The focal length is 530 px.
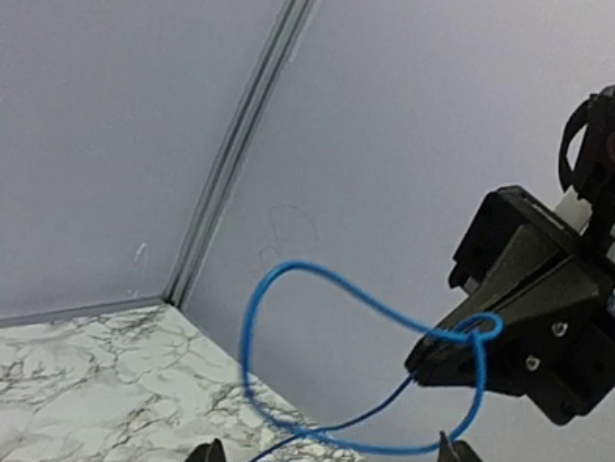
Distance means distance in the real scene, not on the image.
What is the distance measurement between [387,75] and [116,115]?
37.6 cm

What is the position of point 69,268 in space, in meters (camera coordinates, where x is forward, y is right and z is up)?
(0.698, -0.337, -0.057)

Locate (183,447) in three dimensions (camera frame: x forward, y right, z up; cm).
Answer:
(57.4, -14.5, -25.3)

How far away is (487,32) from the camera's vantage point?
0.65 m

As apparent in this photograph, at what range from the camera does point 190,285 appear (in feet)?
2.98

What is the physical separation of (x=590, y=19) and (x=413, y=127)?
28.5 centimetres

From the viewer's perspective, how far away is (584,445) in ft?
1.94

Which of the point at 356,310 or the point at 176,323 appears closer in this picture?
the point at 356,310

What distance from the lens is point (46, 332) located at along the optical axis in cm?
64.3

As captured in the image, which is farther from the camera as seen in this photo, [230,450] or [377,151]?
[377,151]

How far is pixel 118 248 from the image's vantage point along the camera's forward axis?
75.9 cm

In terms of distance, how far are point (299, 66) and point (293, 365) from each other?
0.47 m

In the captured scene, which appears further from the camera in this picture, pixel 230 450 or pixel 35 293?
pixel 35 293

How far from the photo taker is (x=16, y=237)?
59.8 centimetres

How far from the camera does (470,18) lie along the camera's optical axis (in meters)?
0.66

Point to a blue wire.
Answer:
(304, 268)

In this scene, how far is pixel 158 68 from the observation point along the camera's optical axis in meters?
0.65

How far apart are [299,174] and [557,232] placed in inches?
23.94
